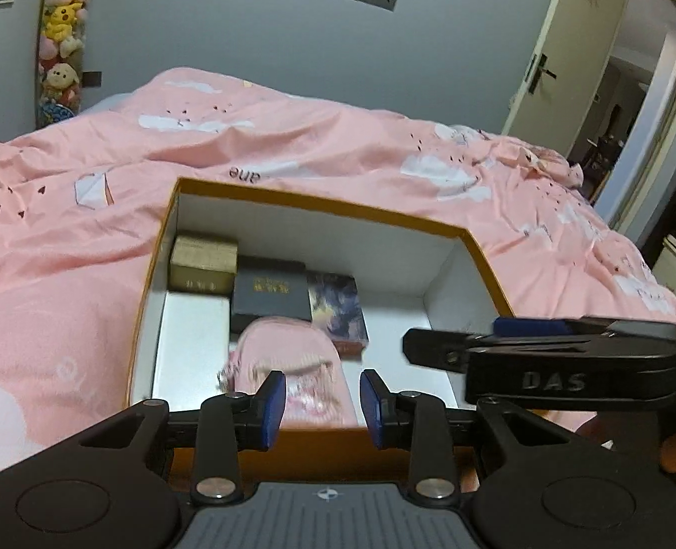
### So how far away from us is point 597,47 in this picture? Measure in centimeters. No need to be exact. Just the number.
153

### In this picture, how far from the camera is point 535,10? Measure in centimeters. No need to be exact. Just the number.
150

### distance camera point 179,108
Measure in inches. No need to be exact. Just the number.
28

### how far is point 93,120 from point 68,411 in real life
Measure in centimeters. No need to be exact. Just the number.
50

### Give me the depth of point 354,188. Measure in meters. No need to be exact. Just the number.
0.54

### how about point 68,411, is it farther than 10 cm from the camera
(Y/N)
Y

